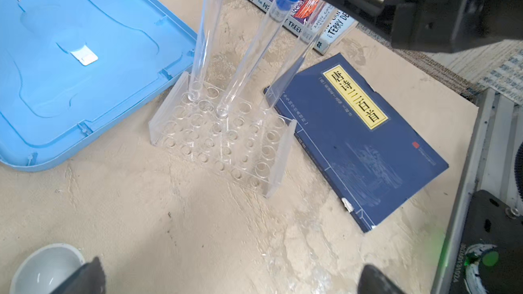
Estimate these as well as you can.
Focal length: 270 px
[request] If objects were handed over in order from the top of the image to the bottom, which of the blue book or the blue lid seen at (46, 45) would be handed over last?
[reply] the blue book
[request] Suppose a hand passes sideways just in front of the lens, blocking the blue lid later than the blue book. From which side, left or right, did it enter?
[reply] right
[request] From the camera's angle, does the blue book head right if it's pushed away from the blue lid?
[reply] yes
